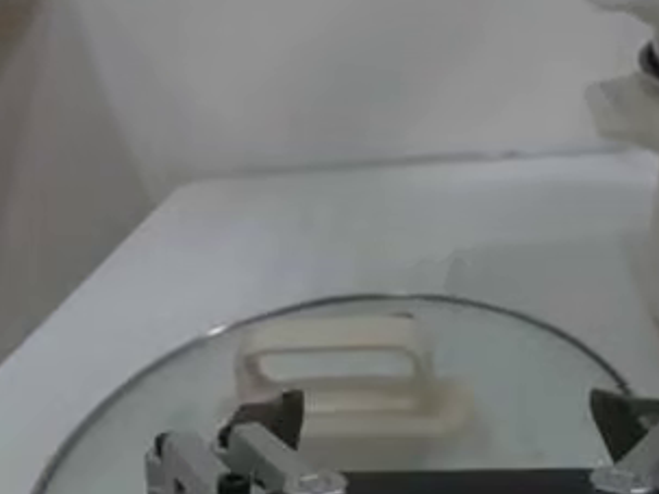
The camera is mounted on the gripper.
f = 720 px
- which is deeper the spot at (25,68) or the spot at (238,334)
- the spot at (25,68)
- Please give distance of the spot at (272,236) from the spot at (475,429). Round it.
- around 29 centimeters
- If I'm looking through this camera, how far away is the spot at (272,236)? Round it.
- around 58 centimeters
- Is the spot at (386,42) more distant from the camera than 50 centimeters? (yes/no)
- yes
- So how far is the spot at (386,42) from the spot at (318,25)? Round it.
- around 6 centimeters
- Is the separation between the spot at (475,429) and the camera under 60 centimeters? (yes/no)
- yes
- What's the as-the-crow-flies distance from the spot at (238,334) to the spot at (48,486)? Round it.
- around 14 centimeters
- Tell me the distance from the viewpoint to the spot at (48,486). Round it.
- around 35 centimeters
